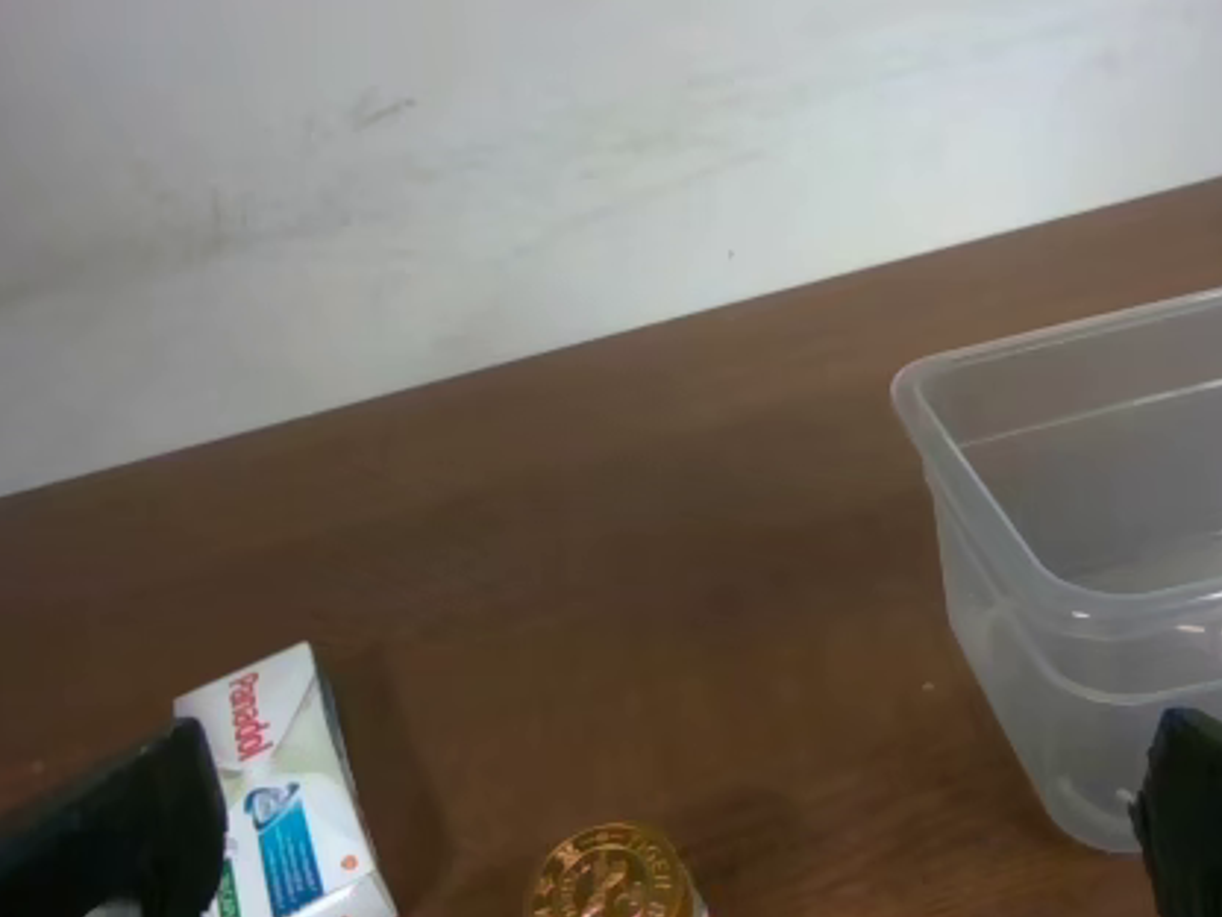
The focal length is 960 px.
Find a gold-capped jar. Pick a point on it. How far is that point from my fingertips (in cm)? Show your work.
Where the fingertips would meet: pixel (681, 766), depth ≈ 9.5 cm
Gold-capped jar: pixel (612, 900), depth ≈ 21.9 cm
Ahead = object depth - fingertip depth = 21.9 - 9.5 = 12.4 cm
Right of the fingertips ≈ -1.7 cm
Down from the fingertips ≈ 7.5 cm
Total distance = sqrt(ahead^2 + right^2 + down^2) = sqrt(12.4^2 + (-1.7)^2 + 7.5^2) = 14.6 cm
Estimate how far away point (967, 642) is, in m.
0.312
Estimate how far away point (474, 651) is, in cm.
38.4
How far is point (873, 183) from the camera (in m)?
0.622
